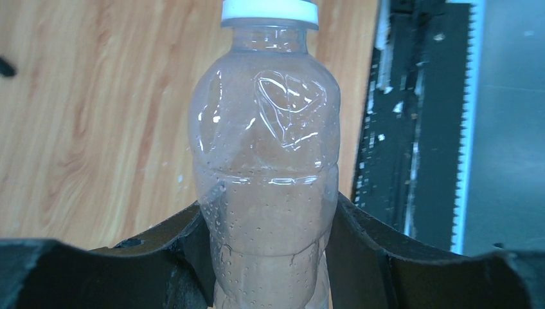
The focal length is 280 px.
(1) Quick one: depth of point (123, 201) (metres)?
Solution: 0.349 m
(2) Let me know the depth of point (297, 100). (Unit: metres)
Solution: 0.079 m
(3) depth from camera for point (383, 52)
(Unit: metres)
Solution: 0.359 m
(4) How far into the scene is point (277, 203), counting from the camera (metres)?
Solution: 0.079 m
